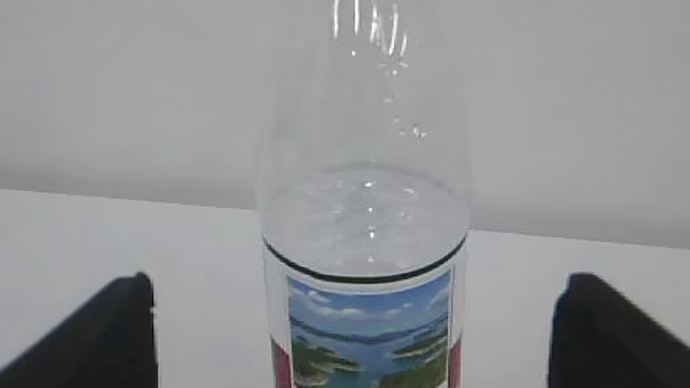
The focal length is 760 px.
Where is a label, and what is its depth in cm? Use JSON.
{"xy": [368, 354], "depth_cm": 21.7}
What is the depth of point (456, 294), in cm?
22.5
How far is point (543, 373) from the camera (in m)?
0.34
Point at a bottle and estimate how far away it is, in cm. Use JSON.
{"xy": [363, 165], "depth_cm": 19.9}
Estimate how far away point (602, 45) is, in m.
0.41
